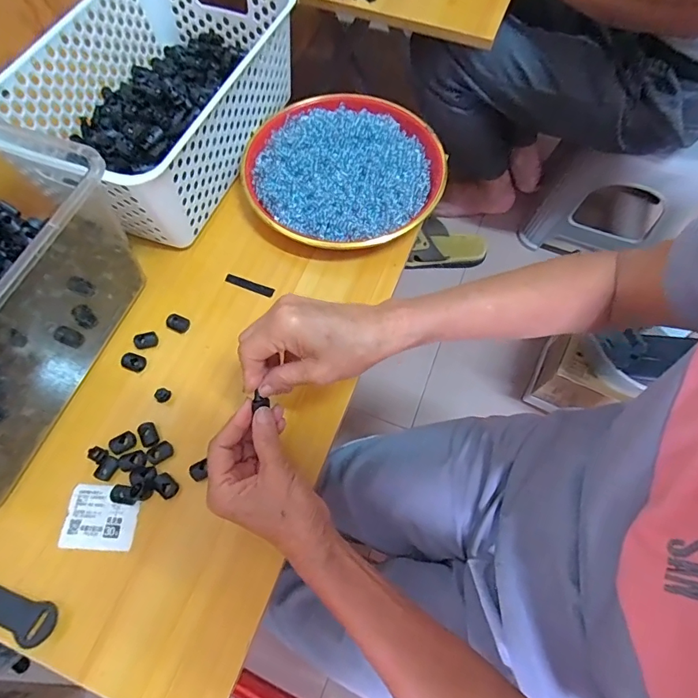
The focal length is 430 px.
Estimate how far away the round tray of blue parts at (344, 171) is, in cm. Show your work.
Edges: (240, 171), (447, 171)
Actual span ≈ 23.2 cm
Span in the image = 447 - 240 = 207 px
Depth = focal length × actual span / span in the image = 430 × 23.2 / 207 = 48.2 cm
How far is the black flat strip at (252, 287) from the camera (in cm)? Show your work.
Edges: (225, 277), (273, 294)
Actual span ≈ 5.2 cm
Span in the image = √((273 - 225)² + (294 - 277)²) = 51 px
Depth = focal length × actual span / span in the image = 430 × 5.2 / 51 = 43.8 cm
